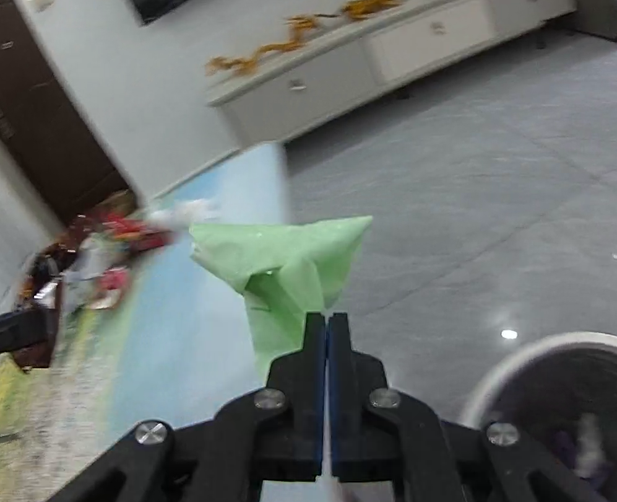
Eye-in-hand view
Which object has the greater depth, the green wrapper at (286, 268) or the round white-rimmed bin at (580, 417)?
round white-rimmed bin
Where along the depth axis is the grey floor at (549, 191), counting from the camera? Answer in inches. Round it. Number only.
32
How far apart, point to point, are the round white-rimmed bin at (580, 417) and the grey floor at (549, 191)? Answer in inches. Round it. Number only.
25
Depth to the spot at (574, 445), please. Answer in inches. Round it. Number only.
14
Which is the closer of the two, the spot at (15, 137) or the spot at (533, 328)?
spot at (533, 328)
what depth is the spot at (600, 365) at
Answer in inches. Round it. Number only.
12
Assess if the spot at (52, 186) is at a larger distance from the camera than the spot at (129, 237). (Y/N)
Y
